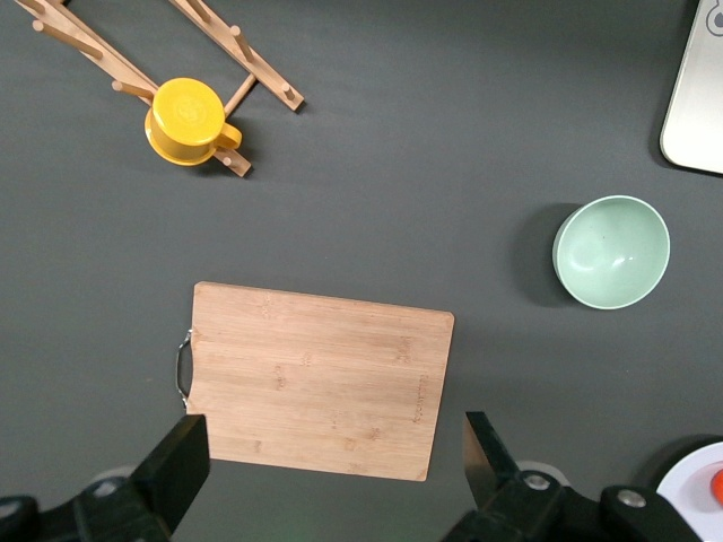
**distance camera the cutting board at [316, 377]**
22.5 in.

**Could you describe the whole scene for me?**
Seen from above, a light wooden board with a metal handle lies near the middle, with a yellow mug on a wooden peg rack at the upper left and a mint green bowl on the right. Part of a silvery object shows at the top right corner, and a white dish holding something red is cut off at the lower right. Two black gripper fingers reach in from the bottom edge.

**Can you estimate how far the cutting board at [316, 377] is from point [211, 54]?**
16.5 in.

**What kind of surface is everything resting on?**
A plain dark grey surface

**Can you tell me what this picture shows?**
It shows a robot gripper's view from above of kitchen items, including a wooden cutting board, a pale green bowl and a yellow mug on a wooden rack.

